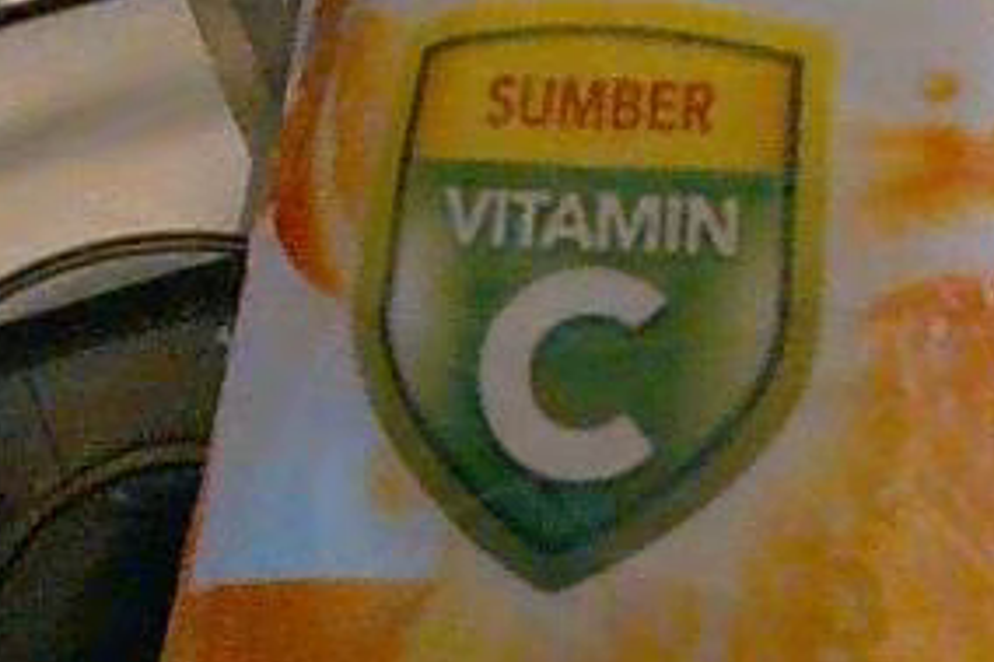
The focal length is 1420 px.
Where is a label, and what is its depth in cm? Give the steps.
Location: (575, 334)
Opposite edges: (569, 581), (607, 1)
Span in pixels = √((607 − 569)² + (581 − 1)²) = 581 px
Real span ≈ 2.5 cm
Depth = focal length × real span / span in pixels = 1420 × 2.5 / 581 = 6.1 cm
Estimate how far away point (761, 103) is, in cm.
6.1
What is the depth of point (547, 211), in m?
0.06
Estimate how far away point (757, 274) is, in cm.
6.0
